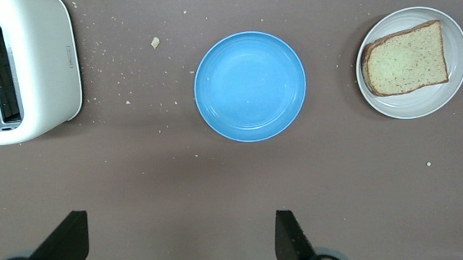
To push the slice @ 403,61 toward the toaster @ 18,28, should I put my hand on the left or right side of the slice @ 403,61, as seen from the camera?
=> right
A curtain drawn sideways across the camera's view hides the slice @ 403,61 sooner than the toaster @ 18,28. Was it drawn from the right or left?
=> right
